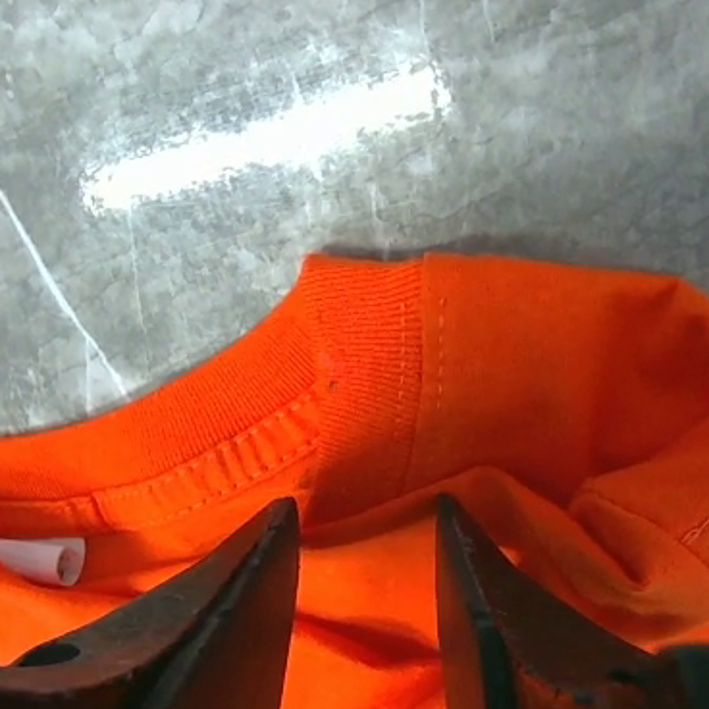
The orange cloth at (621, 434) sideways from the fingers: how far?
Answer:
right 4.5 centimetres
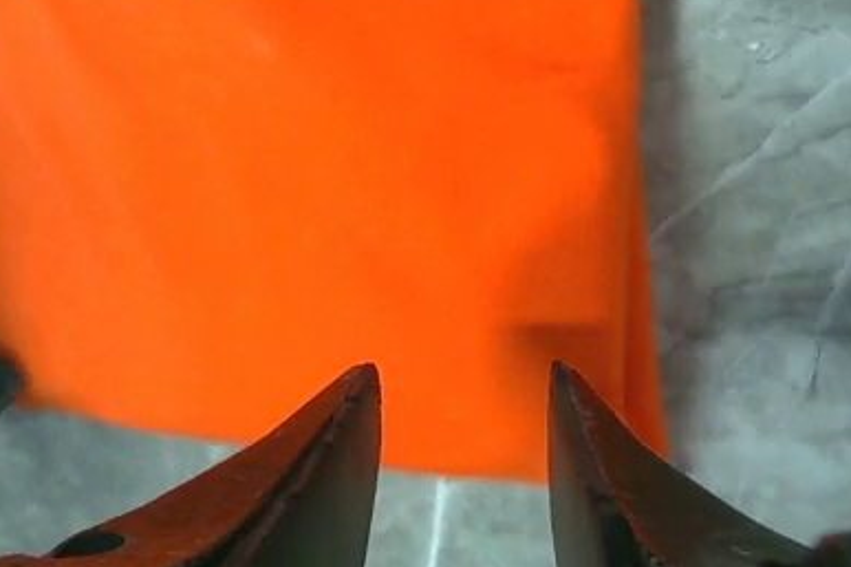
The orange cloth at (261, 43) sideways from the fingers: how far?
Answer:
left 4.3 centimetres
